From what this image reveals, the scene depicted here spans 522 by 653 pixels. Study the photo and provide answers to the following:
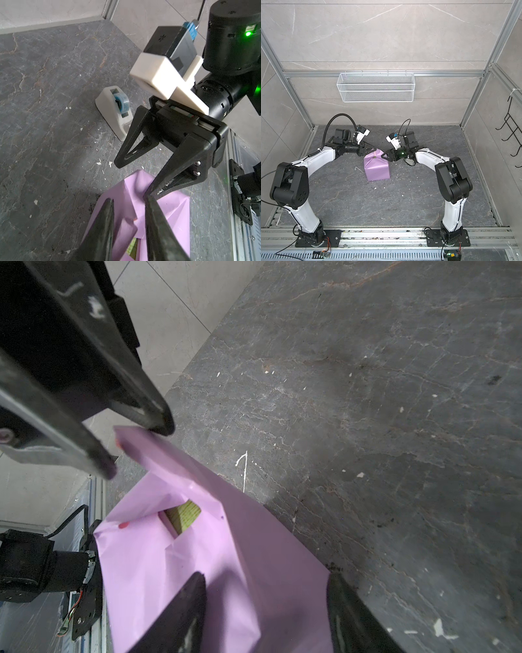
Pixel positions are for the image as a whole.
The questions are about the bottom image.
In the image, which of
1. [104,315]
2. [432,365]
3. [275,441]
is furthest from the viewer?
[275,441]

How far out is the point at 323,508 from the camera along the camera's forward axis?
0.699 feet

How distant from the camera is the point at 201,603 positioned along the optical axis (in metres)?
0.085

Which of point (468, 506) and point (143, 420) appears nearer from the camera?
point (143, 420)

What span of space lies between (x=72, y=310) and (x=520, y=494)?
0.260 metres

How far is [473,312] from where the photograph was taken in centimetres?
19.5

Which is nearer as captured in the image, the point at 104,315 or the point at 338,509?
the point at 104,315

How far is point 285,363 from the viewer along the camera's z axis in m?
0.325

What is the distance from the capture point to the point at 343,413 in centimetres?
23.7

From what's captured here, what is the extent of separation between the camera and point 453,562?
0.479ft

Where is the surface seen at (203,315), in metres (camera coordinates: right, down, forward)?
(-0.148, -0.342, 0.569)

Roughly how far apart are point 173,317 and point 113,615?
0.597 m

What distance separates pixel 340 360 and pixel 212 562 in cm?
26.0

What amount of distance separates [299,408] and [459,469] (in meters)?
0.168

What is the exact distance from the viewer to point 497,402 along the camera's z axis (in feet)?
0.532

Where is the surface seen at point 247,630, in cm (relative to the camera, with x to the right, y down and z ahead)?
(-0.5, 5.7, 7.7)

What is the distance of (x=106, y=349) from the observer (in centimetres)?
8.6
